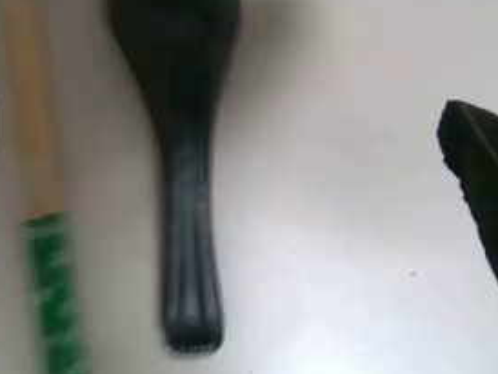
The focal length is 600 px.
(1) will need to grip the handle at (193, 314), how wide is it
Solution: 1.7 centimeters
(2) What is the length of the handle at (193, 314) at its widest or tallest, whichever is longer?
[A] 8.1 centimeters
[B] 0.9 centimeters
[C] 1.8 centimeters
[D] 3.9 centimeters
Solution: A
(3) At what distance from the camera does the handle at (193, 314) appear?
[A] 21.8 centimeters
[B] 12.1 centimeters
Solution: A
